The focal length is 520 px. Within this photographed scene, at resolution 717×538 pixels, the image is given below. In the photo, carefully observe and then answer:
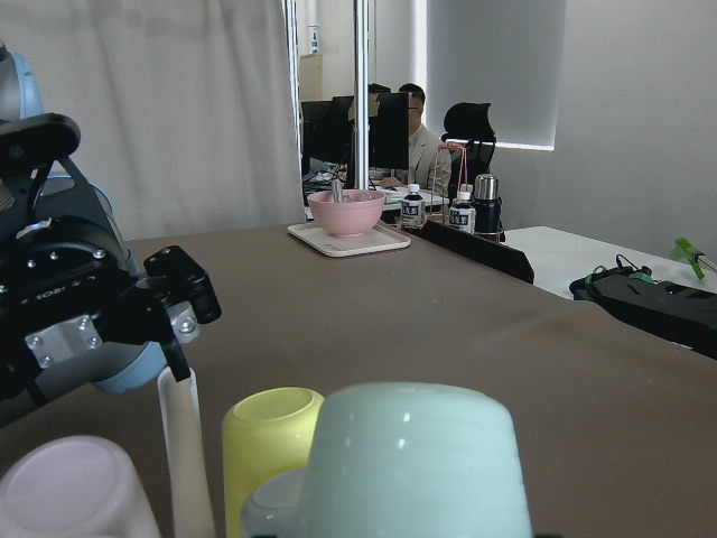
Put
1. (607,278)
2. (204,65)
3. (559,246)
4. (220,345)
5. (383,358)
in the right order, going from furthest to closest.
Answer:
(204,65) → (559,246) → (607,278) → (220,345) → (383,358)

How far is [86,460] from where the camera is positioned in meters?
0.241

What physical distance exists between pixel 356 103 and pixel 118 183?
908mm

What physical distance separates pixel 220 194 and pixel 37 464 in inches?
69.82

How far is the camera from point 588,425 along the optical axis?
1.733ft

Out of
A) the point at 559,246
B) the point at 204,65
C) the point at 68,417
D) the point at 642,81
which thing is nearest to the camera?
the point at 68,417

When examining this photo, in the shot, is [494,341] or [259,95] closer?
[494,341]

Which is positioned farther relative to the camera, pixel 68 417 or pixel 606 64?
pixel 606 64

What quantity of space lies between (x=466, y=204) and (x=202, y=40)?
3.820 feet

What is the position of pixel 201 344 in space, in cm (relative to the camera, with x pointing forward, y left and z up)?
(72.1, 22.1, -10.8)

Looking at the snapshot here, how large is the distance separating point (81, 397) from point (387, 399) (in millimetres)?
571

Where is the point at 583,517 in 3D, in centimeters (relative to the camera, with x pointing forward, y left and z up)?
(41.0, -17.7, -19.8)

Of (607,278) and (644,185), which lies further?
(644,185)

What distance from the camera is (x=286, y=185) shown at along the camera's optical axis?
2020 mm

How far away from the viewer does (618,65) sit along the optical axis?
282.6 cm

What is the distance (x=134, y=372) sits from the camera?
416 millimetres

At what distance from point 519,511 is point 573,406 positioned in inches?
18.93

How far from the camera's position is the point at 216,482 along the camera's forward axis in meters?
0.454

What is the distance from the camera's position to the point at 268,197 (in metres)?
2.002

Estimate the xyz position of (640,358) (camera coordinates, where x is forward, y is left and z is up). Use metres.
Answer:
(0.664, -0.360, -0.116)

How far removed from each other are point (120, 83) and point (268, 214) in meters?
0.669

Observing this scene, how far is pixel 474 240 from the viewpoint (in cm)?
110.6

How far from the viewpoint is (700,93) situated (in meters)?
2.467
